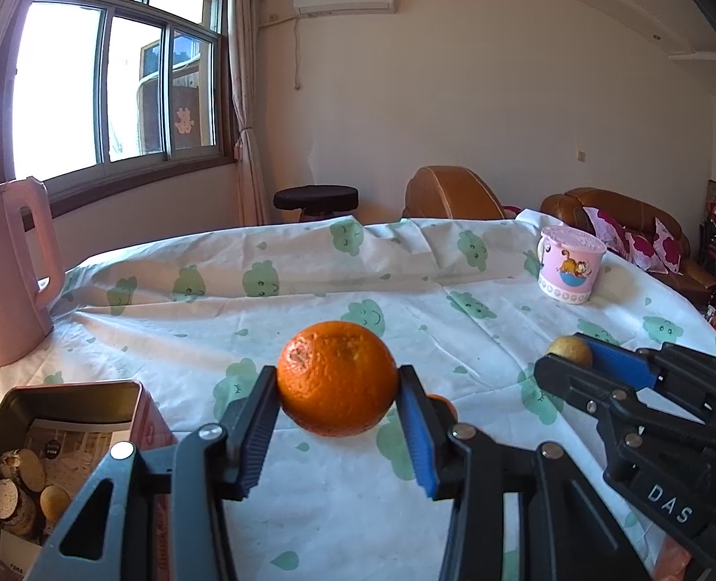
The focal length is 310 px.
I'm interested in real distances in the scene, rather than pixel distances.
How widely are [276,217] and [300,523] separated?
2.442m

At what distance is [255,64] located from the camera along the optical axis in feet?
5.916

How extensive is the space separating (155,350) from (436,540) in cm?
27.9

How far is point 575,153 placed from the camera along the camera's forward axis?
203.3cm

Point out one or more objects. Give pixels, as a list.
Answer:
- pink kettle [2,273]
- open tin box [46,458]

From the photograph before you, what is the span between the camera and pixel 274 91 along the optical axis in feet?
6.830

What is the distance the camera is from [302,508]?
136mm

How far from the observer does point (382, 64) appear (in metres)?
1.941

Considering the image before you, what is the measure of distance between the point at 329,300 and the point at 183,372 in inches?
6.94

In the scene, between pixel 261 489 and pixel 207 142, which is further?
pixel 207 142

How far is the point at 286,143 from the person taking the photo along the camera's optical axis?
228.8cm

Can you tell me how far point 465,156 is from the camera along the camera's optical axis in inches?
87.31

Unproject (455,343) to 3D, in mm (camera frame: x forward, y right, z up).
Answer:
(277, 92, -49)

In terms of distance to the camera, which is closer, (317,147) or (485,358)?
(485,358)

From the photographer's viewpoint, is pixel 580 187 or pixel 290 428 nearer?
pixel 290 428

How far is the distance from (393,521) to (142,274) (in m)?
0.385

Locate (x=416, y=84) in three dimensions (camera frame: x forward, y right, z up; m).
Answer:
(1.990, 0.486, 1.618)

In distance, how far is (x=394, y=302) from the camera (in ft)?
1.121
